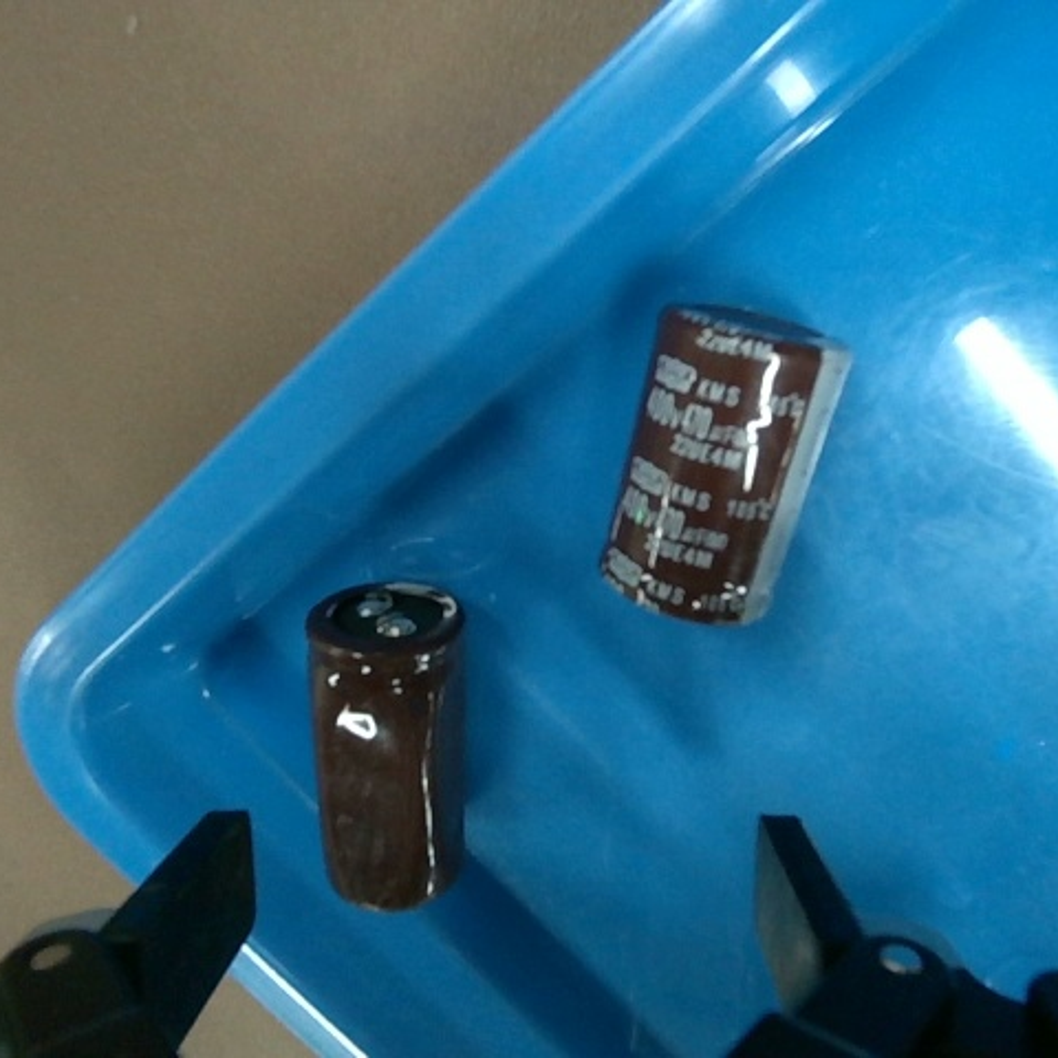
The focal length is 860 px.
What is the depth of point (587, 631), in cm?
17.2
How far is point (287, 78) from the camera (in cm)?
14.6
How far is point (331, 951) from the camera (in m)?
0.191
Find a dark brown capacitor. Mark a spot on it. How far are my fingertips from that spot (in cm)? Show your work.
Where the fingertips would meet: pixel (504, 861), depth ≈ 16.4 cm
Dark brown capacitor: pixel (384, 741), depth ≈ 15.5 cm
Forward = object depth − fingertip depth = 15.5 − 16.4 = -0.9 cm
Right of the fingertips ≈ -2.1 cm
Down from the fingertips ≈ -2.5 cm
Total distance = √(forward² + right² + down²) = √((-0.9)² + (-2.1)² + (-2.5)²) = 3.4 cm
